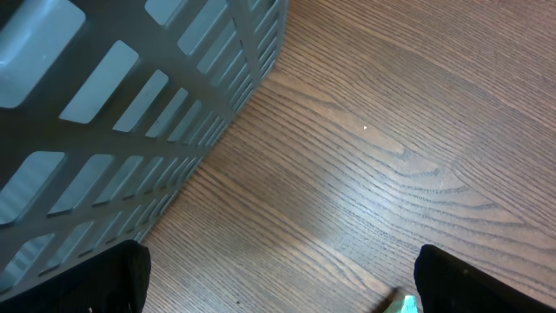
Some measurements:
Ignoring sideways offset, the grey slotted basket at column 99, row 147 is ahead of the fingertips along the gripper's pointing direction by 32 mm.
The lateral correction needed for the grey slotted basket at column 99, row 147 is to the left.
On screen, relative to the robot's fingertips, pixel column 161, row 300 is lower.
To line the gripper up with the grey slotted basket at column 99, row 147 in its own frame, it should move 71 mm left and 26 mm up.
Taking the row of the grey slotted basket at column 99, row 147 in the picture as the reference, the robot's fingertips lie below it.
